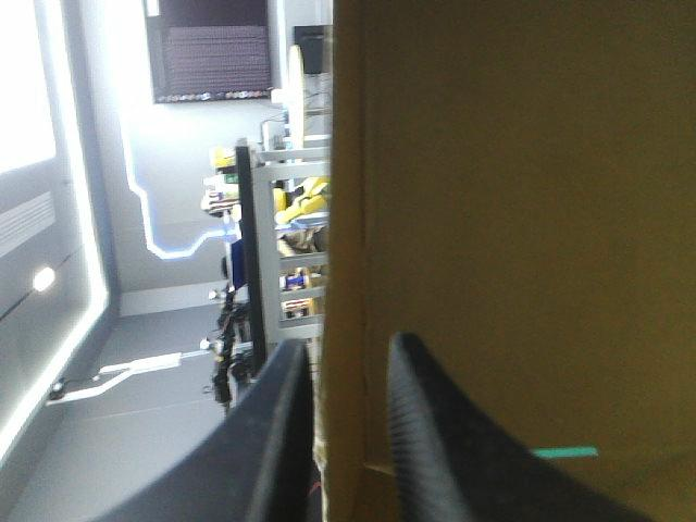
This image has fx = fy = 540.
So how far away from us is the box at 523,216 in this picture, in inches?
8.6 inches

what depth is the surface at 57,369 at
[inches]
152.2 inches

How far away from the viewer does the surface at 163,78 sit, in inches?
192.2 inches

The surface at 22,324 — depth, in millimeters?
3575 millimeters

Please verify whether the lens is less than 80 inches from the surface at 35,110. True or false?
False

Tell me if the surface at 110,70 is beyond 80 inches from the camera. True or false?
True

